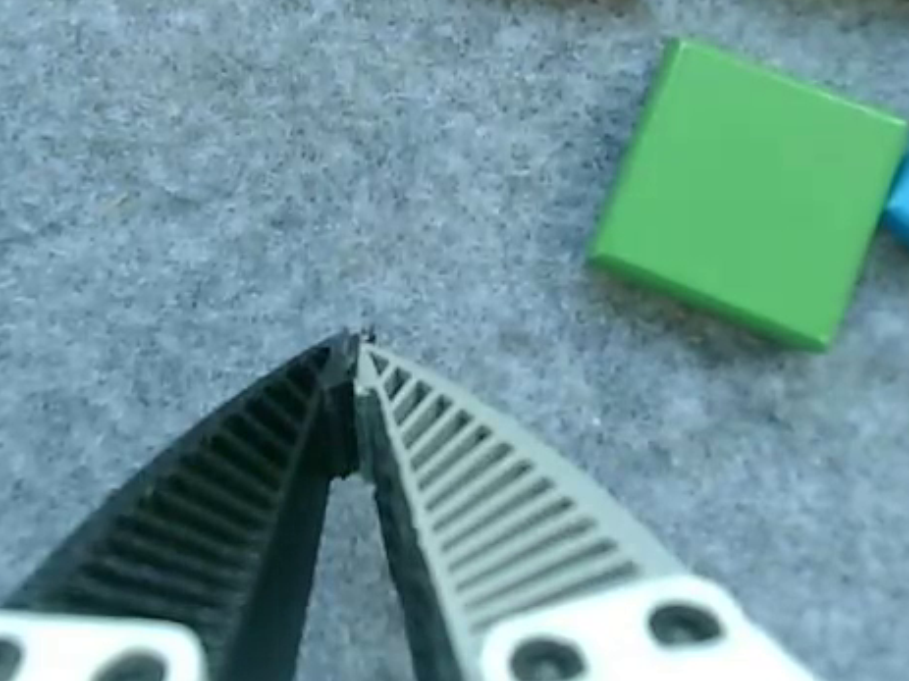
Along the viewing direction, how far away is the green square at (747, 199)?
About 4.9 inches from the camera.
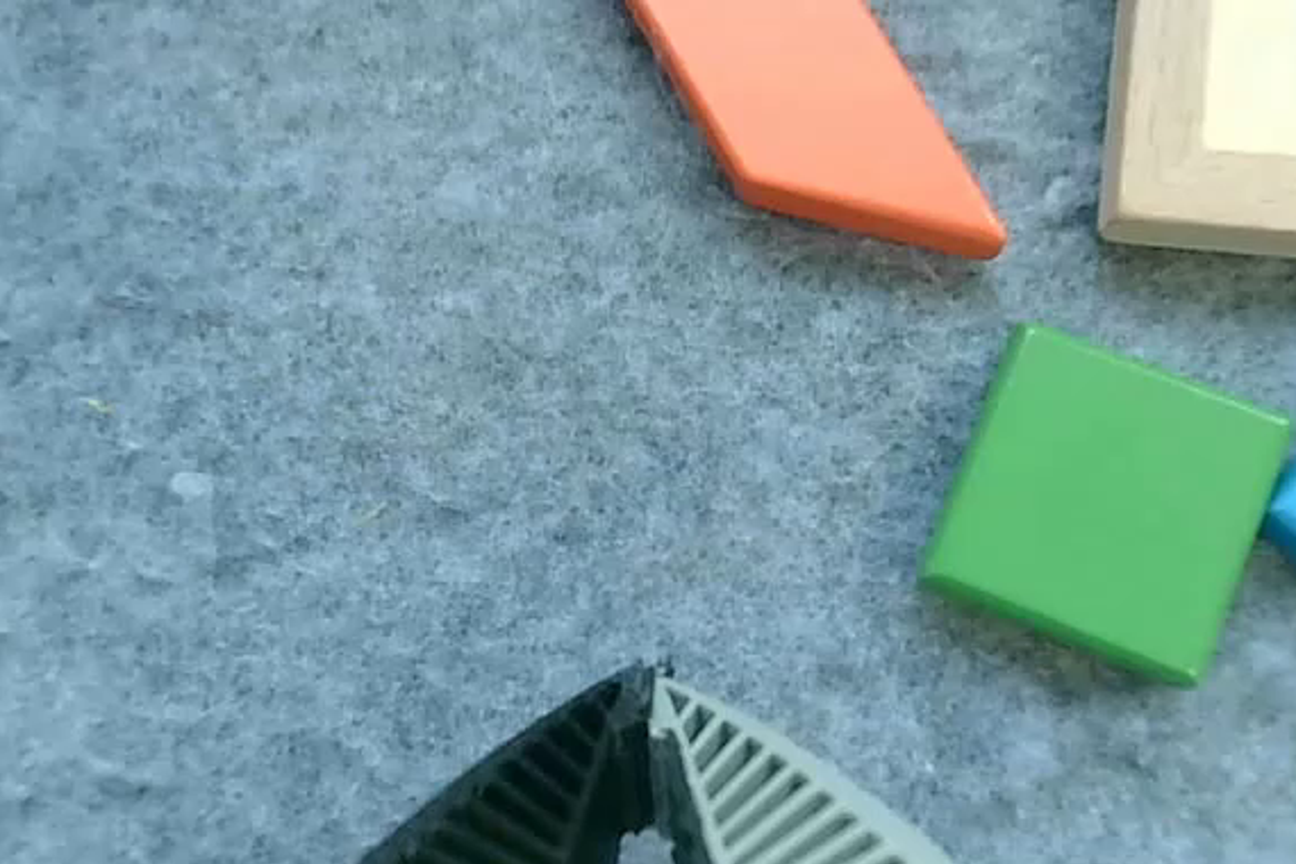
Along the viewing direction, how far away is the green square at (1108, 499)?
About 4.9 inches from the camera.
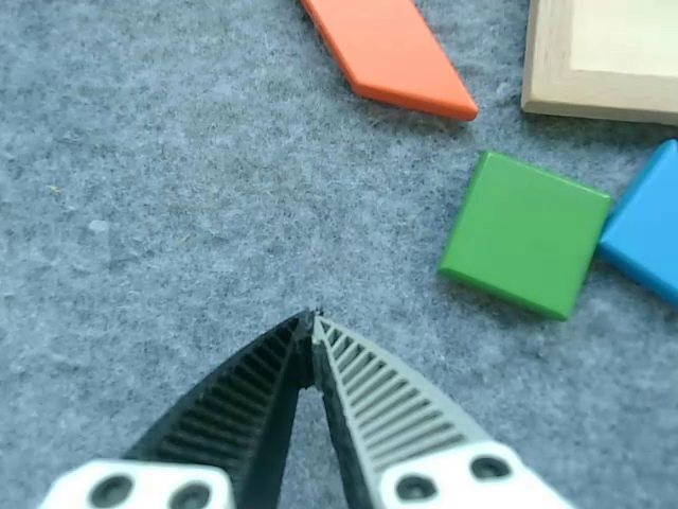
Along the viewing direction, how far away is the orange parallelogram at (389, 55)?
About 5.2 inches from the camera.
